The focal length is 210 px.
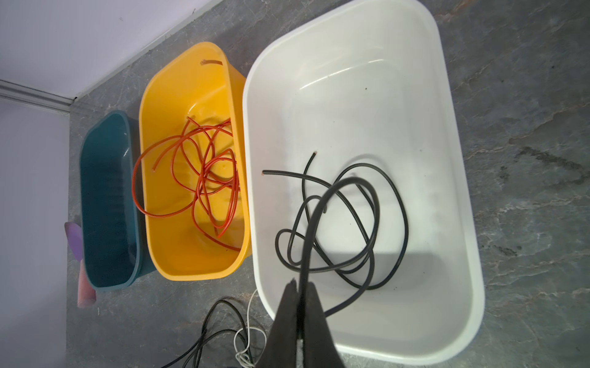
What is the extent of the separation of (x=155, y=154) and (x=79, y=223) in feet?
1.349

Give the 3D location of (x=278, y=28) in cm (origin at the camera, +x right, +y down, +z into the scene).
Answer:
(-2.7, -18.1, 26.9)

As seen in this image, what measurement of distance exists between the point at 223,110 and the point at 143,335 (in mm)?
395

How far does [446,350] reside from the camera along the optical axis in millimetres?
123

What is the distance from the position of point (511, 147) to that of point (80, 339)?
81.9 cm

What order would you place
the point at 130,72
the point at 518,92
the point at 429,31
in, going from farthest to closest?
the point at 130,72, the point at 518,92, the point at 429,31

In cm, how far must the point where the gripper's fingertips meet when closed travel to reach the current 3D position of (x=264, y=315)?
20.1

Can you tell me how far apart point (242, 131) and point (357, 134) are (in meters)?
0.118

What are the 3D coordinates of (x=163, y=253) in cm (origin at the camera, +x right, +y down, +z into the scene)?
(-17.1, 9.0, 26.0)

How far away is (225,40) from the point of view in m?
0.311

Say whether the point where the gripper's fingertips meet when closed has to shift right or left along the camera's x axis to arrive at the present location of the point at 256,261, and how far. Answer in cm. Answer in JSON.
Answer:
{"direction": "left", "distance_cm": 3.7}

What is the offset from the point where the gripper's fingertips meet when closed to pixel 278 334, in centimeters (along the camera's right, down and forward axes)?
(-0.5, -0.5, -3.0)

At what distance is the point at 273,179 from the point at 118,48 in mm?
487

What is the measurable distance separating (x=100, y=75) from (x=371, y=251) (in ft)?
2.253

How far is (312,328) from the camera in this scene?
0.218 feet

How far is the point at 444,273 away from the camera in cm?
16.6

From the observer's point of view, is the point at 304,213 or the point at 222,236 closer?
the point at 304,213

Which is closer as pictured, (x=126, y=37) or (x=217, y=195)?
(x=217, y=195)

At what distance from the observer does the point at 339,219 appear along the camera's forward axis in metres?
0.218

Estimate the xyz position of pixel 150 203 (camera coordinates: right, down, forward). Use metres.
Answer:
(-0.192, 0.032, 0.267)

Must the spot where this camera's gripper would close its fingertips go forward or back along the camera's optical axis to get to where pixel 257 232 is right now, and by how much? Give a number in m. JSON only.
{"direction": "forward", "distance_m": 0.095}

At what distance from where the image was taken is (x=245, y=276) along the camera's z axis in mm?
272

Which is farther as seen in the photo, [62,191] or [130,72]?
[62,191]

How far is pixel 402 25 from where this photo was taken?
15.6 cm

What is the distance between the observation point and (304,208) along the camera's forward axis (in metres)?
0.233

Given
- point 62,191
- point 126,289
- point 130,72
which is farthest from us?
point 62,191

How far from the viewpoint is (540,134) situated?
157mm
